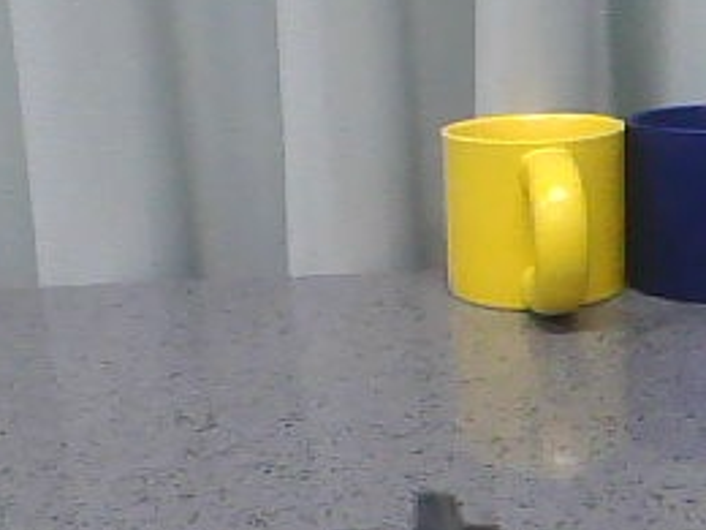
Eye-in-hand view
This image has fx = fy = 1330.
From the viewpoint of this photo, the spot at pixel column 408, row 376 is 53.5 cm away.
From the viewpoint of this photo, the spot at pixel column 253, row 419 is 49.9 cm away.
From the viewpoint of this photo, the spot at pixel column 555, row 449 is 45.1 cm away.
From the viewpoint of this photo, the spot at pixel column 663, row 267 is 61.8 cm away.
From the viewpoint of this photo, the spot at pixel column 631, row 72 is 69.8 cm away.
From the viewpoint of this photo, the spot at pixel column 196, row 88 is 71.9 cm away.
The distance between the lens and the spot at pixel column 180, row 297 is 68.9 cm.
